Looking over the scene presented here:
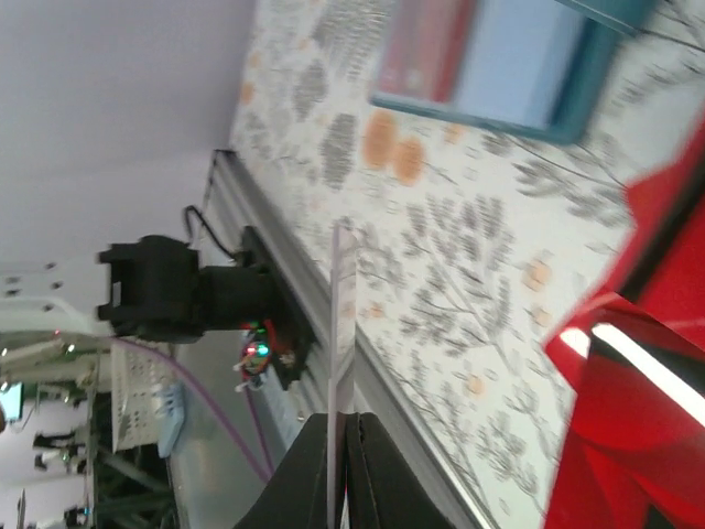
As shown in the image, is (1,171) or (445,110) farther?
(1,171)

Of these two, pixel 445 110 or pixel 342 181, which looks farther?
pixel 342 181

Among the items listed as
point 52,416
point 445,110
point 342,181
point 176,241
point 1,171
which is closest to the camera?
point 445,110

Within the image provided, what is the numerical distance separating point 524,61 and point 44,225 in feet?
2.19

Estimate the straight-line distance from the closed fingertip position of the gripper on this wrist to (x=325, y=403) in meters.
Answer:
0.29

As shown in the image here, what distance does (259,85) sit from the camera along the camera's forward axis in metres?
0.55

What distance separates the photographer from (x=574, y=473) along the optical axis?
19.5cm

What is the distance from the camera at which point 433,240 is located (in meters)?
0.28

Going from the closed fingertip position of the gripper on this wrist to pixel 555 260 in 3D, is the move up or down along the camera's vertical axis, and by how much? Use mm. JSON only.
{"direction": "up", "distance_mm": 36}

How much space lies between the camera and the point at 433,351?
27.4 centimetres

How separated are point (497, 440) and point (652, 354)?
91 millimetres

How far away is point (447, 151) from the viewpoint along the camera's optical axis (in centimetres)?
27.1

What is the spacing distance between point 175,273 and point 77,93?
13.67 inches

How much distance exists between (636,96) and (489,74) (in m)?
0.07

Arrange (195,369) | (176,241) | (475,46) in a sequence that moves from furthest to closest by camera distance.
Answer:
(195,369) > (176,241) > (475,46)

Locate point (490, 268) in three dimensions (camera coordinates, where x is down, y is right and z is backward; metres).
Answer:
(0.002, 0.069, -0.240)

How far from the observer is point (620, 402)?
17.6cm

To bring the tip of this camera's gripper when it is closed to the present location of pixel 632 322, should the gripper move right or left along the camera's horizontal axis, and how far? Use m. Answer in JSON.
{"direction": "right", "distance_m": 0.103}

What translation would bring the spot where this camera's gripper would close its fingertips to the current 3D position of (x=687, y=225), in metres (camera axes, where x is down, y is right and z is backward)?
(-0.048, 0.114, -0.066)

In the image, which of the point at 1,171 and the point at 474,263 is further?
the point at 1,171

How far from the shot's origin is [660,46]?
0.17 m

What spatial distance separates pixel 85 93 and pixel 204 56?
0.16 metres

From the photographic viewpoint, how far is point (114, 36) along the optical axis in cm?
56.3

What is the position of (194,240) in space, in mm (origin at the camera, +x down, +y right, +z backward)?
(-37, -252, -746)

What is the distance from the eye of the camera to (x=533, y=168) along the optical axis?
221 millimetres

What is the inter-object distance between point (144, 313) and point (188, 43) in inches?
15.62

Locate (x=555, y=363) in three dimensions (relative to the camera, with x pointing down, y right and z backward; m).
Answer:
(0.042, 0.087, -0.205)
